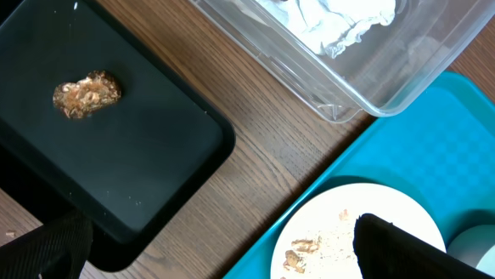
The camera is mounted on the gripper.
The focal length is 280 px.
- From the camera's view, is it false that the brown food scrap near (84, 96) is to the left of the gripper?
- No
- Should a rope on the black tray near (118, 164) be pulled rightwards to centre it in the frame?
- Yes
